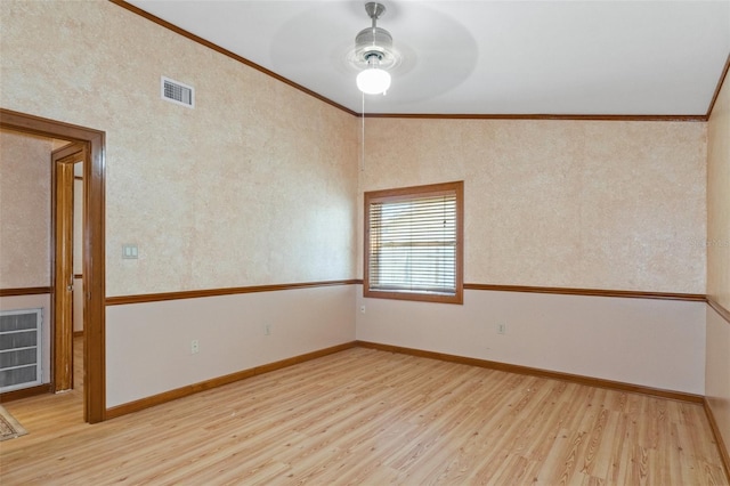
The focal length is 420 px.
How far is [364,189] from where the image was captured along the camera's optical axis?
5.77m

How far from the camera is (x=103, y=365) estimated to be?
124 inches

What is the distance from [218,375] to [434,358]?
8.29ft

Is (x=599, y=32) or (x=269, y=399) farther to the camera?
(x=269, y=399)

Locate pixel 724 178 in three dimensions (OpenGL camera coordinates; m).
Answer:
(2.46, 0.44, -2.87)

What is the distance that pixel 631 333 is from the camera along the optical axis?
4070 mm

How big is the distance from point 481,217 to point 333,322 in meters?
2.26

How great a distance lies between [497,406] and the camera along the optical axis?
3611 millimetres

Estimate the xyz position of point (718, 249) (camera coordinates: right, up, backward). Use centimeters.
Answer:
(266, -5, -317)

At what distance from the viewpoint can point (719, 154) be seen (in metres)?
3.16

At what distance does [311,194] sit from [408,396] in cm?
254

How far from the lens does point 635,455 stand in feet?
9.05

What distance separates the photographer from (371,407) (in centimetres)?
353

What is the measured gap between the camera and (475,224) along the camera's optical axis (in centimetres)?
492

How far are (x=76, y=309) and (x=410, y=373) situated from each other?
513cm

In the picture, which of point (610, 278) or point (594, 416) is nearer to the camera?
point (594, 416)

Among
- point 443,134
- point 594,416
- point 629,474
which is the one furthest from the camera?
point 443,134

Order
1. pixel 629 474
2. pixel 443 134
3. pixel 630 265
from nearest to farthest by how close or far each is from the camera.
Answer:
pixel 629 474 < pixel 630 265 < pixel 443 134

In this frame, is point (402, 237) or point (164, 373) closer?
point (164, 373)

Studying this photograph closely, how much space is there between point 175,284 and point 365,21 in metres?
2.65

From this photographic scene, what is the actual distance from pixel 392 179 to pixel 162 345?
3.32m

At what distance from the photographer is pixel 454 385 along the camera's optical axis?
4.18 metres

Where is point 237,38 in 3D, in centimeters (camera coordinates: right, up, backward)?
(-111, 179, -367)
